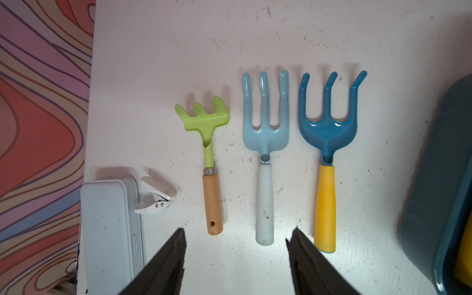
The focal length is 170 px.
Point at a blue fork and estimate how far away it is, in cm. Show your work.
Position in the image: (264, 139)
Opposite edges: (265, 72), (270, 244)
Span in the image = sqrt((270 - 265)^2 + (244 - 72)^2) = 172 px
True span: about 21.7 cm
Depth = focal length * true span / span in the image = 170 * 21.7 / 172 = 21.4 cm
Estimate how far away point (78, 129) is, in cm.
34.3
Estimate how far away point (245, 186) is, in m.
0.24
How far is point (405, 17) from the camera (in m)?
0.20
